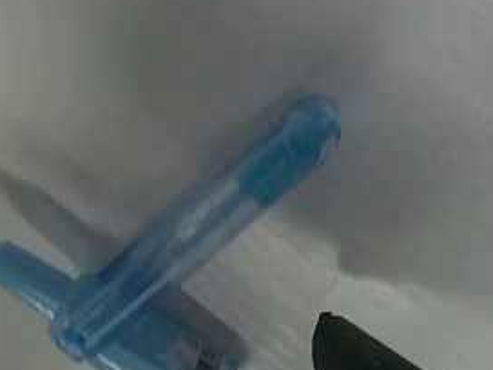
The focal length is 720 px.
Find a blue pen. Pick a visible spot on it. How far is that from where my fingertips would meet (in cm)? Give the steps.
Where the fingertips would meet: at (145, 335), depth: about 14.9 cm
Blue pen: at (216, 209), depth: about 16.2 cm
Forward = object depth - fingertip depth = 16.2 - 14.9 = 1.3 cm
Right of the fingertips: about 1.6 cm
Down from the fingertips: about -2.7 cm
Total distance = sqrt(forward^2 + right^2 + down^2) = sqrt(1.3^2 + 1.6^2 + (-2.7)^2) = 3.4 cm
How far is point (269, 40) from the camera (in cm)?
14.6
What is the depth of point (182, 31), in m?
0.152
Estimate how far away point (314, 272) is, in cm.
16.5
